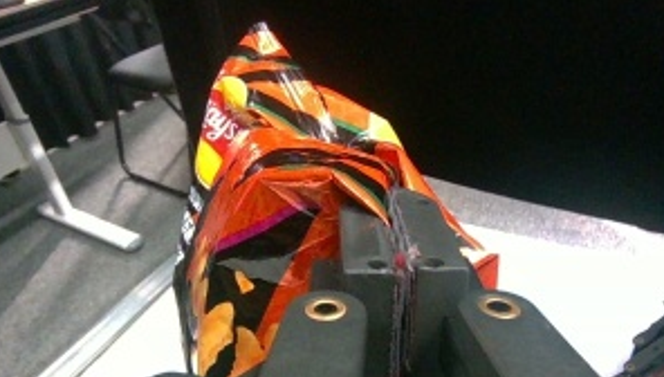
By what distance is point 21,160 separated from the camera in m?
1.585

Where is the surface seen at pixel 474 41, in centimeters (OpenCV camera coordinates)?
(34.9, -35.9, 120.8)

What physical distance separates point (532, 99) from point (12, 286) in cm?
157.9

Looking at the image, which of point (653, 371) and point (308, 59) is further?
point (308, 59)

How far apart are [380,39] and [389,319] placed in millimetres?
1309

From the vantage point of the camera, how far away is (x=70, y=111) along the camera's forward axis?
84.82 inches

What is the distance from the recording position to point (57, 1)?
43.98 inches

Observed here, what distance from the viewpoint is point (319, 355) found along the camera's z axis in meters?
0.063

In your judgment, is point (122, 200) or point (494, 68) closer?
point (494, 68)

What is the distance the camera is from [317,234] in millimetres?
113

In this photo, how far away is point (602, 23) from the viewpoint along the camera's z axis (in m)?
1.065

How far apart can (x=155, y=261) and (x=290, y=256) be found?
150.2 centimetres

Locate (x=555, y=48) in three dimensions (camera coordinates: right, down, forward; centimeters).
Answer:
(51.5, -32.3, 113.2)

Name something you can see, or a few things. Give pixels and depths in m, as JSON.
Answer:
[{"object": "chip bag", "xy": [277, 182], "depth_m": 0.115}]

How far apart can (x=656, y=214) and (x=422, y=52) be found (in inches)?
28.55

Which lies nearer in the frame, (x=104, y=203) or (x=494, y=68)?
(x=494, y=68)

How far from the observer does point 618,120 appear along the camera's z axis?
1.147 metres

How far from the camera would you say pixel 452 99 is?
131.0 centimetres
